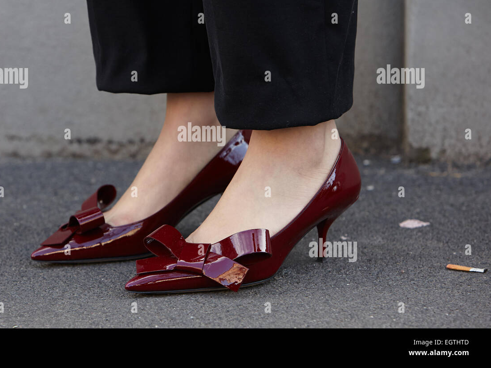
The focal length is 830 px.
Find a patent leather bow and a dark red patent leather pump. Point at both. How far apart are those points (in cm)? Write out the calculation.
Patent leather bow: at (205, 254), depth ≈ 77.6 cm
Dark red patent leather pump: at (243, 245), depth ≈ 77.0 cm
Difference in the image plane ≈ 3.7 cm
Depth difference = 77.6 - 77.0 = 0.6 cm
Distance = √(difference in the image plane² + depth difference²) = √(3.7² + 0.6²) = 3.7 cm
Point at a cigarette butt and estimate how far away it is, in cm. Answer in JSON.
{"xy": [465, 268], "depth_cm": 83.1}
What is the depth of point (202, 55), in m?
0.901
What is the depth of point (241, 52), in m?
0.745
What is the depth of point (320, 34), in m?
0.749
